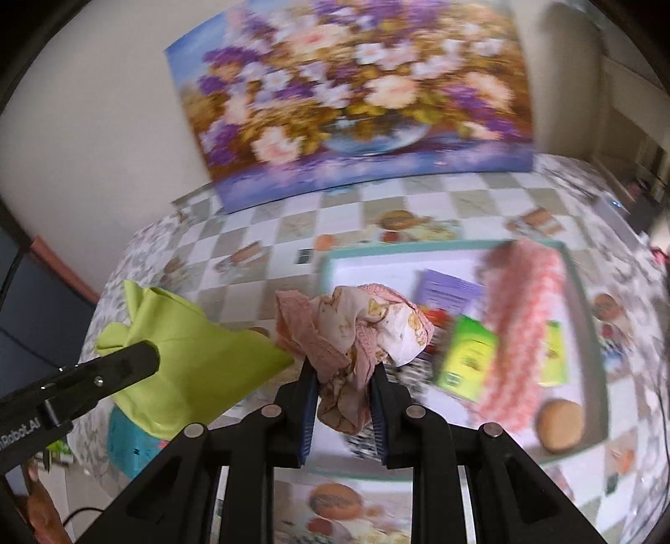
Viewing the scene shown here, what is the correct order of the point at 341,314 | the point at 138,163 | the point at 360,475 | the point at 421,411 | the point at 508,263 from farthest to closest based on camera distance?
1. the point at 138,163
2. the point at 508,263
3. the point at 360,475
4. the point at 341,314
5. the point at 421,411

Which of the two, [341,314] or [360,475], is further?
[360,475]

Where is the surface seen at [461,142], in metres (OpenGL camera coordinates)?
(0.189, 0.235, -0.316)

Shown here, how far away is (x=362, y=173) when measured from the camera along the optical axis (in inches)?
14.94

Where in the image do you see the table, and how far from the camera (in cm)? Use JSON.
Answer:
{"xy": [419, 196], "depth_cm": 34.1}

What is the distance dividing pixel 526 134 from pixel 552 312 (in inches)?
11.71

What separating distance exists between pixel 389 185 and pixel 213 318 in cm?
32.8

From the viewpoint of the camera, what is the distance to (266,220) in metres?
0.408

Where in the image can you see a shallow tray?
(586, 318)

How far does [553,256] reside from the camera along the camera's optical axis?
0.562 ft

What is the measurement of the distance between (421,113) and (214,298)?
41.5cm

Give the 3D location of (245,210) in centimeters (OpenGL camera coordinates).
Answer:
(-17.9, 16.1, -44.9)

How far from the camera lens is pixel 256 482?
0.048m

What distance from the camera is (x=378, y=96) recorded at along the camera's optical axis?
0.290m

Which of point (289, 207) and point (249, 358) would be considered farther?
point (289, 207)

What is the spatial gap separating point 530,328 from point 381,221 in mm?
231

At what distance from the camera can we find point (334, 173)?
38.5 centimetres

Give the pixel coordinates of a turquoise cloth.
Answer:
(122, 439)

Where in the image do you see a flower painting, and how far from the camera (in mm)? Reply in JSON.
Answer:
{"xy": [356, 96], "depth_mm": 294}

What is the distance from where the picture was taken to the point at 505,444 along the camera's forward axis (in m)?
0.055

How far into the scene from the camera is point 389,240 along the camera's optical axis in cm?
31.3
